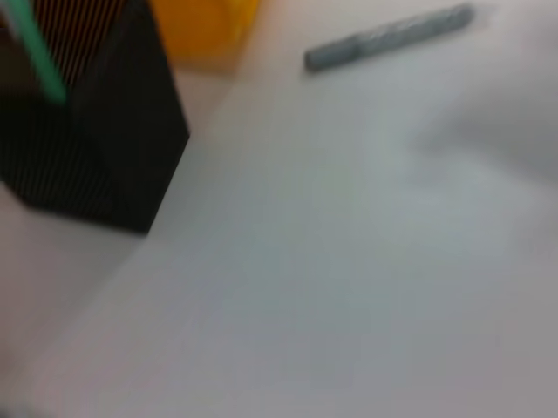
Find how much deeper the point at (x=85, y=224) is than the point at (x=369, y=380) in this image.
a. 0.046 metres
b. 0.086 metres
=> a.
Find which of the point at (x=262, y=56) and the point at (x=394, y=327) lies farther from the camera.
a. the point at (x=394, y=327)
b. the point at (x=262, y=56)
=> b.
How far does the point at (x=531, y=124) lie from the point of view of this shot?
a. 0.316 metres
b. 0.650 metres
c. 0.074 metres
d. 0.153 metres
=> a.
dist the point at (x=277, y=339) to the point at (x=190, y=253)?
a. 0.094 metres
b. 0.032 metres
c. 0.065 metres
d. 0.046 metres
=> c.
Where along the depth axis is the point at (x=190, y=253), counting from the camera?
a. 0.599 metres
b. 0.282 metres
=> b.
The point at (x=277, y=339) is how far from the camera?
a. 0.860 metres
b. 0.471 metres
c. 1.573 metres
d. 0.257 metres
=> d.
